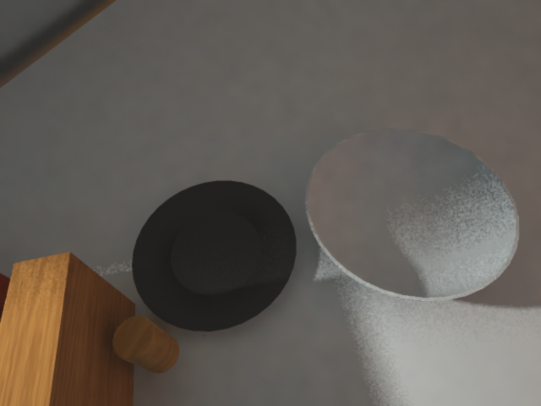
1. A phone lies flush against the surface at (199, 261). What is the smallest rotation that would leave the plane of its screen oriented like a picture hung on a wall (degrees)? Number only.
90
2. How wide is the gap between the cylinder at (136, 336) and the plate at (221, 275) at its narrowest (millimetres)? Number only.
8
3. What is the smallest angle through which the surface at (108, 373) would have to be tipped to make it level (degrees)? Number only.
90
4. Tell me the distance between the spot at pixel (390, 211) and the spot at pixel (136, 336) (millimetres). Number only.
280
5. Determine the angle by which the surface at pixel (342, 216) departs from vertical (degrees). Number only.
64
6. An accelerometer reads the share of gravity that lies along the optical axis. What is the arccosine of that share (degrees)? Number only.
34
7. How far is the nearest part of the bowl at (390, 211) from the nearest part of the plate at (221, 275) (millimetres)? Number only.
26
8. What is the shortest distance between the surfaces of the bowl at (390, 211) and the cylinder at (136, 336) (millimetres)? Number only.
153
